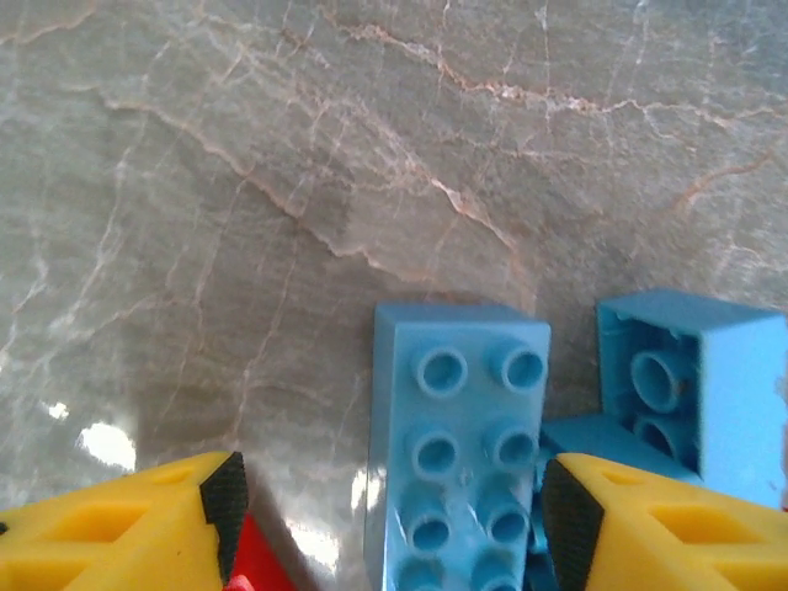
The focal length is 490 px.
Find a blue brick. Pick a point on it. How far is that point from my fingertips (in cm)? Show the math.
Where the fingertips would meet: pixel (394, 475), depth ≈ 9.4 cm
Blue brick: pixel (691, 363), depth ≈ 9.3 cm
Ahead = object depth - fingertip depth = 9.3 - 9.4 = -0.1 cm
Right of the fingertips ≈ 5.8 cm
Down from the fingertips ≈ -2.2 cm
Distance = √(ahead² + right² + down²) = √((-0.1)² + 5.8² + (-2.2)²) = 6.2 cm
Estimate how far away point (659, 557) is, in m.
0.057
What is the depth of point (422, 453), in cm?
9.2
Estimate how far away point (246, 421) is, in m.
0.104
